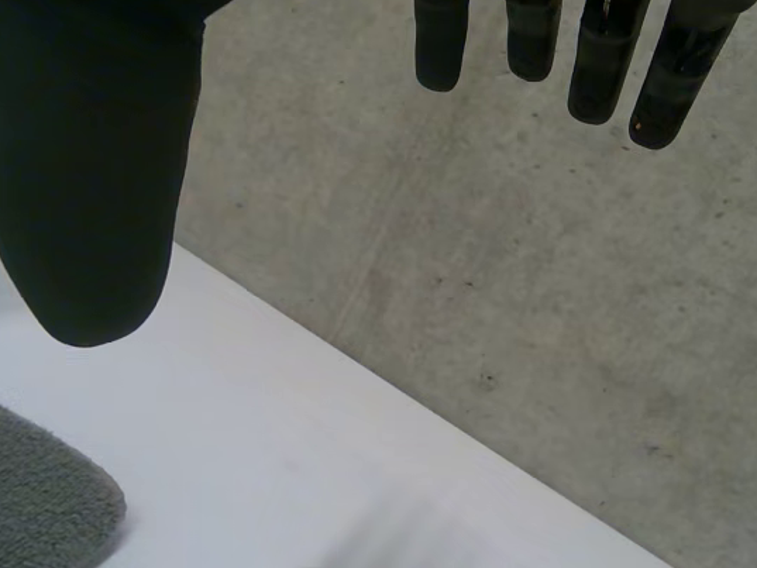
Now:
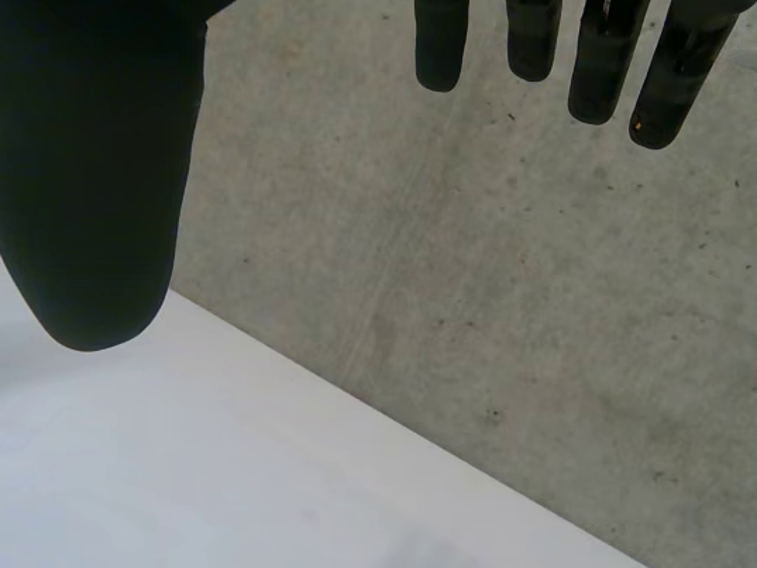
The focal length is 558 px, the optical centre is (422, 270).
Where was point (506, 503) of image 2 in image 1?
[495, 470]
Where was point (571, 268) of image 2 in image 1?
[579, 231]
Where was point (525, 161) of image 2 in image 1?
[538, 115]
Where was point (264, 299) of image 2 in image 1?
[255, 248]
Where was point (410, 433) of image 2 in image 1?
[400, 394]
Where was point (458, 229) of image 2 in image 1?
[463, 184]
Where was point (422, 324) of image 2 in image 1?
[419, 282]
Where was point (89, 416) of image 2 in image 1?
[62, 349]
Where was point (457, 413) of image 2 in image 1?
[449, 376]
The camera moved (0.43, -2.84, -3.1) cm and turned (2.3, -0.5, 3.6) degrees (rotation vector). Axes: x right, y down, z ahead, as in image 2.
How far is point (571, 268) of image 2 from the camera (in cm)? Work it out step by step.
In image 1: (579, 231)
Lens distortion: small
Without the rotation = (579, 231) rotated by (-2.3, 0.5, -3.6) degrees = (582, 243)
Shift in y = 243 - 268 = -25 px
Pixels from centre = 243 - 270 = -27 px
Depth = (focal length * move down - pixels from centre * move ahead) / shift = (558 * (-2.84) - (-27) * (-3.1)) / (-25) = (-1584.72 - 83.7) / (-25) = -1668.42 / (-25) = 66.7 cm
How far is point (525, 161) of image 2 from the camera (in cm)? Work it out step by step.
In image 1: (538, 115)
Lens distortion: small
Without the rotation = (538, 115) rotated by (-2.3, 0.5, -3.6) degrees = (533, 132)
Shift in y = 132 - 161 = -29 px
Pixels from centre = 132 - 270 = -138 px
Depth = (focal length * move down - pixels from centre * move ahead) / shift = (558 * (-2.84) - (-138) * (-3.1)) / (-29) = (-1584.72 - 427.8) / (-29) = -2012.52 / (-29) = 69.4 cm
